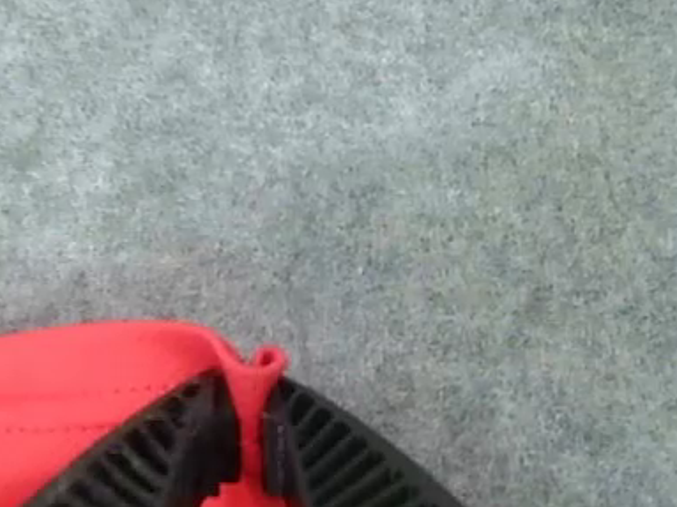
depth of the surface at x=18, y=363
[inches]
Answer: About 6 in
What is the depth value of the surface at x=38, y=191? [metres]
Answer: About 0.17 m
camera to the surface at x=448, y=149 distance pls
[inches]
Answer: About 7 in
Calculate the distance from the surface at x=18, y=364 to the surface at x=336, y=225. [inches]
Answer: About 3 in
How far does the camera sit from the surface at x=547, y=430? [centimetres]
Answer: About 17 cm
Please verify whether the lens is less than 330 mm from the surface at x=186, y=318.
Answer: Yes
